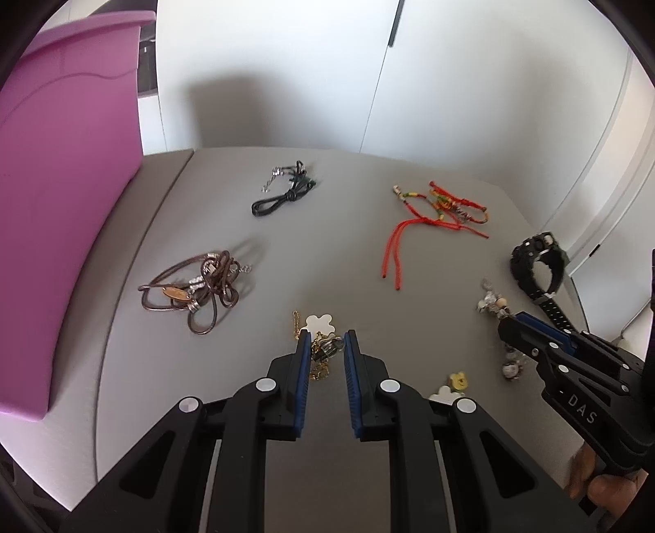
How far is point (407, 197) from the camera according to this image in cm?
24.1

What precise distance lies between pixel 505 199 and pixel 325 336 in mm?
361

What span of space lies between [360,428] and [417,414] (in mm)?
18

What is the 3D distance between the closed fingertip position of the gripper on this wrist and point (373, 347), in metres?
0.031

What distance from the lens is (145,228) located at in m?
0.169

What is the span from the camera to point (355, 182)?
24.1 cm

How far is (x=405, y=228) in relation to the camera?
0.210m

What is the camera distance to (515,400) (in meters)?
0.128

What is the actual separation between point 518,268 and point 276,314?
221 mm

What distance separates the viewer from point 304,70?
339mm

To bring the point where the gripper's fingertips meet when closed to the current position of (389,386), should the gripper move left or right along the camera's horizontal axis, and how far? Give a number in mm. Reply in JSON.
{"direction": "right", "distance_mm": 21}

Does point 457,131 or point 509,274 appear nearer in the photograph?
point 509,274

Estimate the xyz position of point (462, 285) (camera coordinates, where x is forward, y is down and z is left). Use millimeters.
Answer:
(182, 9, -109)

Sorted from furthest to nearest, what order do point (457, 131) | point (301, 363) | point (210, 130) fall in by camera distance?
point (210, 130) > point (457, 131) > point (301, 363)

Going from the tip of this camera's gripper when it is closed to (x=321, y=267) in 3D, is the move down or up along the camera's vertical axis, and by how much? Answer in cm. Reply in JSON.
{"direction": "up", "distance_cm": 3.9}

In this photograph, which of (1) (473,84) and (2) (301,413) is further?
(1) (473,84)

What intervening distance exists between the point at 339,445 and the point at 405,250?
0.148 metres

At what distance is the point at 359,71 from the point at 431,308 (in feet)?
1.336

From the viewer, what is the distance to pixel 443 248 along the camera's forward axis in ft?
0.671

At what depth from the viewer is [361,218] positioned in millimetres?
208

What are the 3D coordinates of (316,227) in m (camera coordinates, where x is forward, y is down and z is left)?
(0.194, -0.036, 0.009)

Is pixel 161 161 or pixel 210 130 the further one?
pixel 210 130

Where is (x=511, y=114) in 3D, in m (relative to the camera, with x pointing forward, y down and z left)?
(0.302, -0.298, -0.345)

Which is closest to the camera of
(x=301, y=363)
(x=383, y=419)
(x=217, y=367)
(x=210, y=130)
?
(x=383, y=419)

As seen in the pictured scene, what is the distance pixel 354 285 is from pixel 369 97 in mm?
383

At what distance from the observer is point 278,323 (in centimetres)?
14.3

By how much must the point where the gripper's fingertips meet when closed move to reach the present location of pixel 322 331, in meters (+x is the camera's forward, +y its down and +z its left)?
(0.001, -0.004, 0.002)
